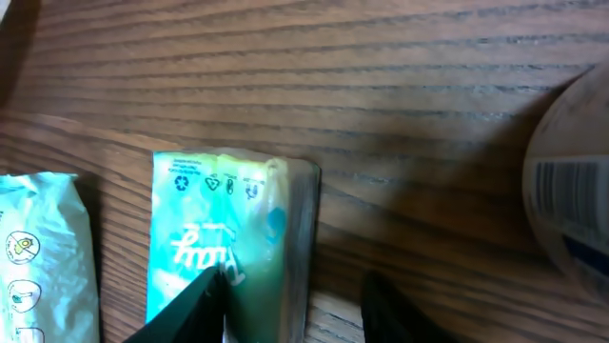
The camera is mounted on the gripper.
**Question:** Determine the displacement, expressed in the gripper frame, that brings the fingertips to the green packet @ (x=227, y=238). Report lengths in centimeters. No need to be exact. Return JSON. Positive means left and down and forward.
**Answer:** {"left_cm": 2, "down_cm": -2, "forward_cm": 0}

